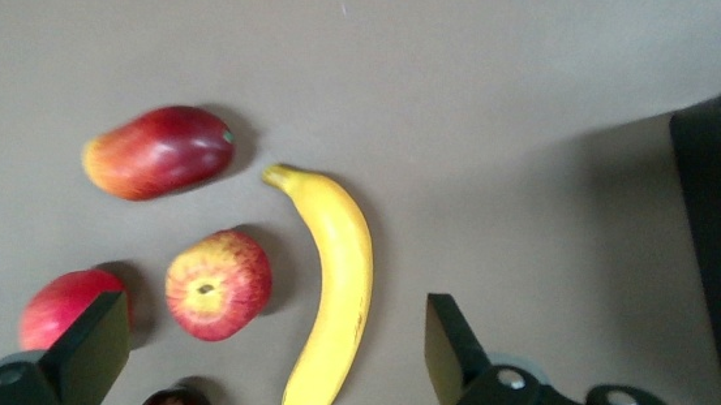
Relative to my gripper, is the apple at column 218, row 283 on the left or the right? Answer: Left.
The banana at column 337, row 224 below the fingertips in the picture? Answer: No.
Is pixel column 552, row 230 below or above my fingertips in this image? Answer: Above.
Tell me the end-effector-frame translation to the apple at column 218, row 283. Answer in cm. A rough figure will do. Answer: Left by 5 centimeters, down by 6 centimeters, forward by 17 centimeters.
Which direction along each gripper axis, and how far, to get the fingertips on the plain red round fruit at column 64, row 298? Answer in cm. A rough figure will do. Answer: Left by 17 centimeters, down by 8 centimeters, forward by 20 centimeters.
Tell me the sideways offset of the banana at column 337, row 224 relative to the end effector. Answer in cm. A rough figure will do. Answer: Right by 3 centimeters.
